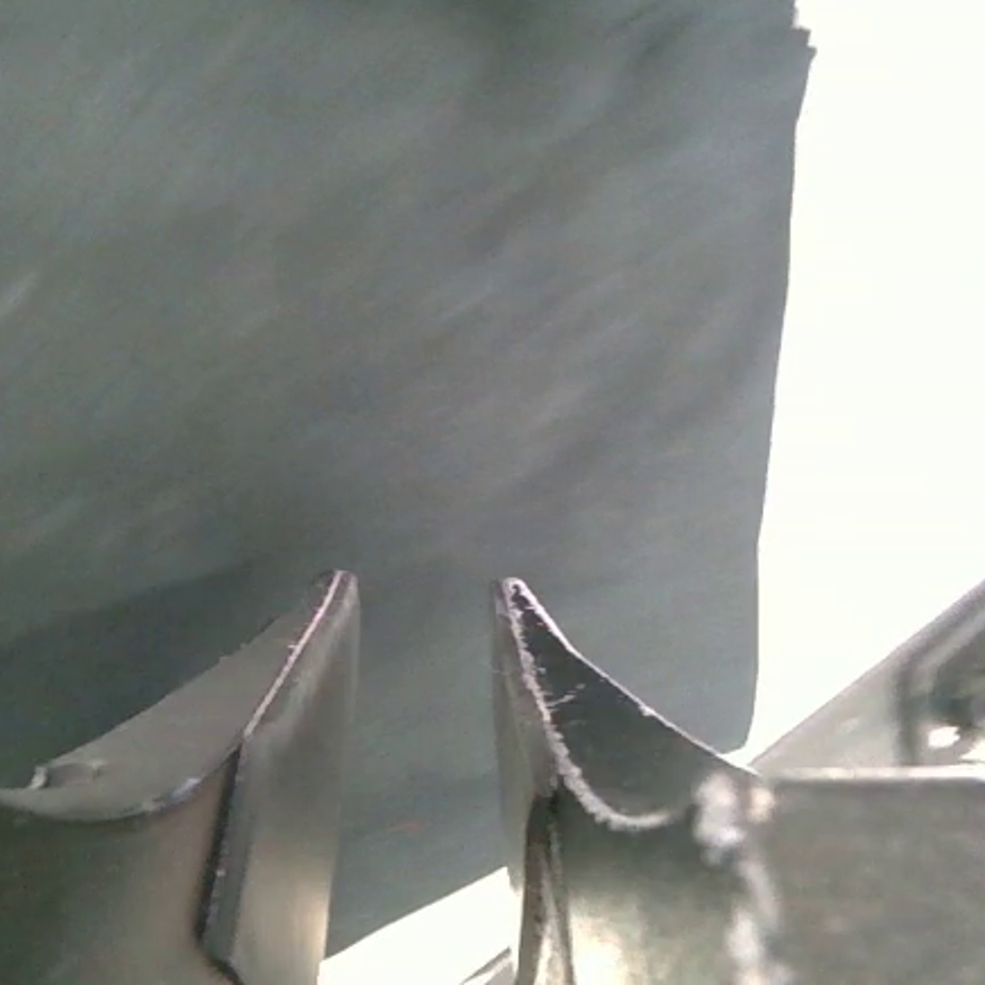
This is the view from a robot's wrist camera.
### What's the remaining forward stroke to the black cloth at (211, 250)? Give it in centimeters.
Roughly 5 cm.

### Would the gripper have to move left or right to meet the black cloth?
Left.

